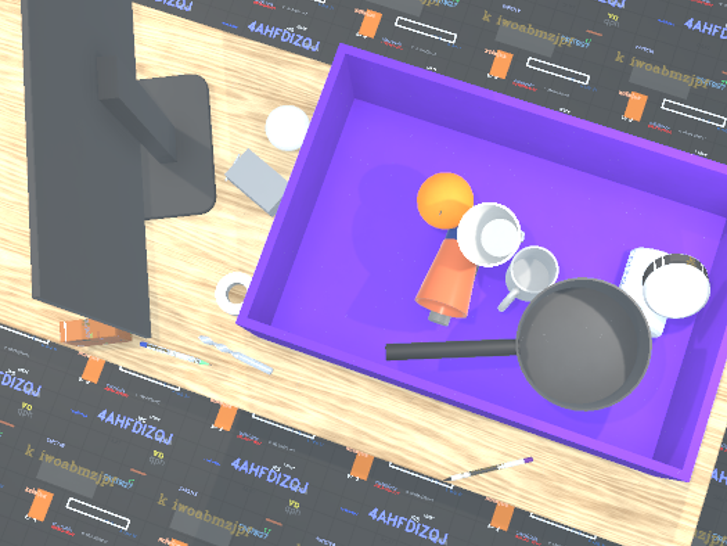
dist pixel (202, 114) to the box @ (90, 333) = 0.37 metres.
the cup @ (447, 282) z-depth = 1.23 metres.
camera-to-pixel (637, 119) distance = 2.19 metres.
camera depth of the mug @ (529, 275) = 1.35 metres.
Distance (the mug @ (529, 275), the cup @ (447, 282)) = 0.17 metres.
the box @ (90, 333) camera depth = 1.31 metres.
